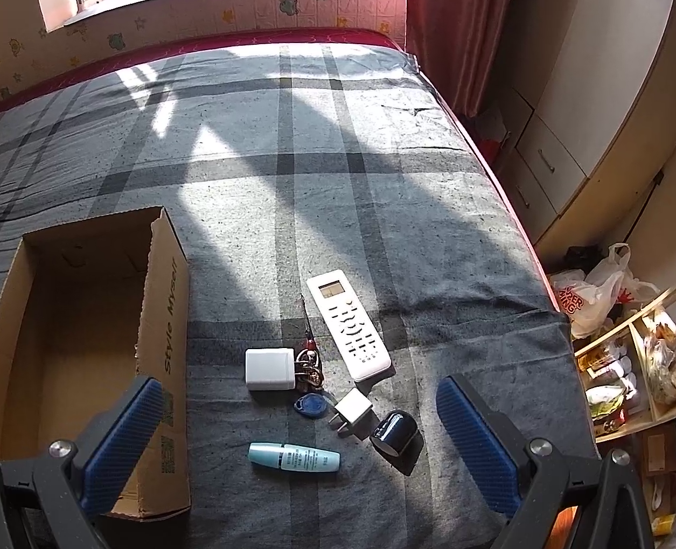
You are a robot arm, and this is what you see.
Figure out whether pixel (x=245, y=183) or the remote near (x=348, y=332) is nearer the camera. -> remote near (x=348, y=332)
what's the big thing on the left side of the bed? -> it's an open cardboard box with writing on its side.
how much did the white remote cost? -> i can't tell the remote's price from a photo.
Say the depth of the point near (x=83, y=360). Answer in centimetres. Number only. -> 30.8
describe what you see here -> a gripper with blue pads is over a bed with a grey plaid cover, where a few small things like a remote, a light blue tube or bottle and a plug are laid out next to an open cardboard box. sunlight falls across the bed, and there are pale cabinets and some cluttered shelves on the right.
